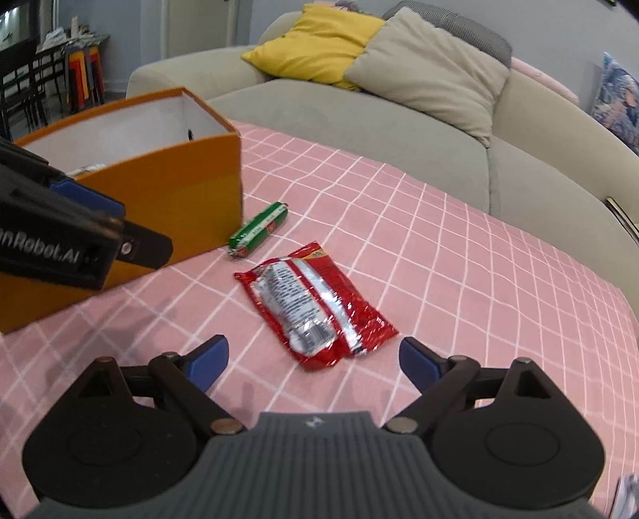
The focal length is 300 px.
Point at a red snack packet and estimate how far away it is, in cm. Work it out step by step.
Location: (304, 298)
Edge pixels: (278, 337), (346, 277)
Apparent span = sqrt((346 - 278)^2 + (337 - 277)^2) = 91 px
Real span: about 7.5 cm
Depth = focal length * real span / apparent span = 300 * 7.5 / 91 = 24.7 cm
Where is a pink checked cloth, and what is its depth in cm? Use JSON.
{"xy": [460, 280], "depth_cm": 29.5}
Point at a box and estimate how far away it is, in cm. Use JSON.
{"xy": [169, 153], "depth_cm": 18.8}
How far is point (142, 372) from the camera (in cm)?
7.9
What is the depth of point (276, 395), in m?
0.193
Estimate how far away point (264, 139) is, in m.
0.465
